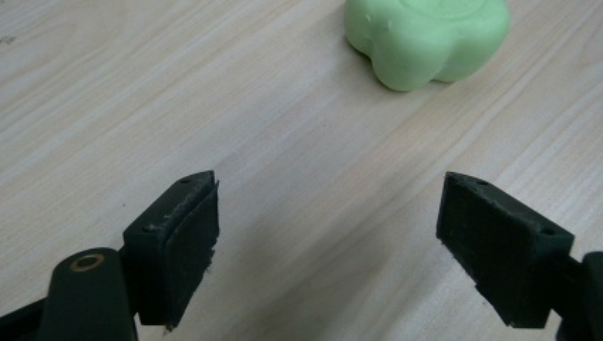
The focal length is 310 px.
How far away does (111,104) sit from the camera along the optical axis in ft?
0.463

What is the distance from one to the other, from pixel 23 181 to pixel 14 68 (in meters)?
0.058

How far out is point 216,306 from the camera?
11.8cm

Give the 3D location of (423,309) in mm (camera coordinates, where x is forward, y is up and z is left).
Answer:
(117, -53, -47)

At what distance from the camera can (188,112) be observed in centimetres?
14.0

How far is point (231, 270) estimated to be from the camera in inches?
4.77

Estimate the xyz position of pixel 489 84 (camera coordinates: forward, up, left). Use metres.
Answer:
(0.144, 0.040, -0.090)

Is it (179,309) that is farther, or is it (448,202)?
(448,202)

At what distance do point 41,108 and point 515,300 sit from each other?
190 mm

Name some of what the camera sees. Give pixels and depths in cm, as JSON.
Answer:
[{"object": "soap", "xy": [427, 39], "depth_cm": 11.2}]

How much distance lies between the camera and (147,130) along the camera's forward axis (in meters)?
0.138

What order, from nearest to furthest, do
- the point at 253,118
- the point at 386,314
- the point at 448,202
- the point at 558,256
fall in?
the point at 558,256
the point at 448,202
the point at 386,314
the point at 253,118

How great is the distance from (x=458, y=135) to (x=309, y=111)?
0.222ft

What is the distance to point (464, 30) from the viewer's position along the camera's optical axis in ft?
0.373

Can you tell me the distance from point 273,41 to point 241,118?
1.72 inches

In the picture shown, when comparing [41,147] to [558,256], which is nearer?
[558,256]

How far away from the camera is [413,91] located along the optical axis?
143mm

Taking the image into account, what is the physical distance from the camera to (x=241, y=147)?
0.136 meters
